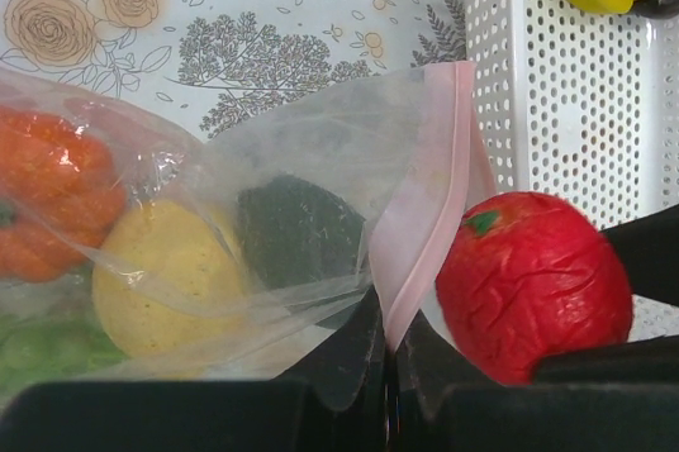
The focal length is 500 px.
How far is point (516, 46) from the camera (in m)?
0.271
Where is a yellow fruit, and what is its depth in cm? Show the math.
Location: (181, 257)
Opposite edges: (146, 204), (184, 343)
Span in pixels = sqrt((184 - 146)^2 + (343 - 204)^2) = 144 px
Physical span: about 7.2 cm
Distance = focal length * physical span / span in pixels = 500 * 7.2 / 144 = 25.0 cm
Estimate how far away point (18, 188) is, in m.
0.223
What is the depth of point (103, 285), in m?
0.232
